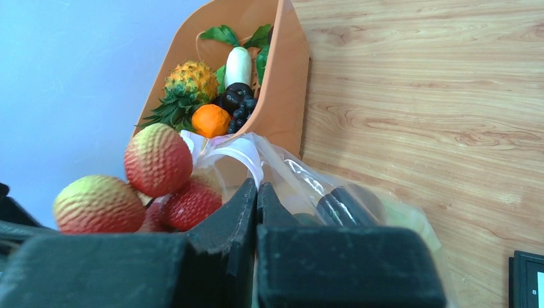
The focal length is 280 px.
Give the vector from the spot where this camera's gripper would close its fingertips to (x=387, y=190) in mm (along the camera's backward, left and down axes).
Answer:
(-233, -170, 35)

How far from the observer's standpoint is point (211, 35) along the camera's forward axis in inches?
24.74

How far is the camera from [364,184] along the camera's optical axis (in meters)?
0.402

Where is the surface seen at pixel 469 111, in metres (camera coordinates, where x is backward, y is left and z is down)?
(-0.374, -0.274, -0.056)

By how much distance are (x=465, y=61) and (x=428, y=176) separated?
194mm

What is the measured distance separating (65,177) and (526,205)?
872mm

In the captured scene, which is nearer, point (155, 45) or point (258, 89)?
point (258, 89)

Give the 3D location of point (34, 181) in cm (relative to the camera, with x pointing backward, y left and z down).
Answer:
(-63.0, 54.4, 6.7)

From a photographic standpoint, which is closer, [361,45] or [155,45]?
[361,45]

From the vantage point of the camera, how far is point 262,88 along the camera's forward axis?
0.350 meters

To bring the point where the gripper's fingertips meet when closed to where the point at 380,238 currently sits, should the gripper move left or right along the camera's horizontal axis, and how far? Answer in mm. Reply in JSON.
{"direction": "right", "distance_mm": 19}

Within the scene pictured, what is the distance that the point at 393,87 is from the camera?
452mm

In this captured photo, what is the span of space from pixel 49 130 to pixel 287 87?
0.577 metres

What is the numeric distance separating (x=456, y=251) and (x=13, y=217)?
0.408 meters

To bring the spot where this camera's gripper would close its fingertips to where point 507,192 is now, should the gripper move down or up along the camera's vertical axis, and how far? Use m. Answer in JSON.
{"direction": "down", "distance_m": 0.028}

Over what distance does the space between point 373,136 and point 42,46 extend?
27.58 inches

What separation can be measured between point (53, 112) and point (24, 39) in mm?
156

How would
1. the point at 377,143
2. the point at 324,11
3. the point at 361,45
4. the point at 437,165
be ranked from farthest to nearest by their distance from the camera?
1. the point at 324,11
2. the point at 361,45
3. the point at 377,143
4. the point at 437,165

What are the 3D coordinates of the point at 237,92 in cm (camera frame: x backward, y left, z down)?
(-52.2, 6.0, -11.3)

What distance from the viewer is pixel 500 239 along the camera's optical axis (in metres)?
0.297

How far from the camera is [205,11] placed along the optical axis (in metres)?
0.592

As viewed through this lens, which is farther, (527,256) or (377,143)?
(377,143)

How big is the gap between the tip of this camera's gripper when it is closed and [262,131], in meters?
0.206

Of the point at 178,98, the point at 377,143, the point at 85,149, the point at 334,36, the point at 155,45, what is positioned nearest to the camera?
the point at 377,143

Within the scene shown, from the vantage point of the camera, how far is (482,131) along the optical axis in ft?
1.161

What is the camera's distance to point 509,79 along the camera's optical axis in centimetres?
36.8

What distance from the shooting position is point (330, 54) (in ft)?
1.845
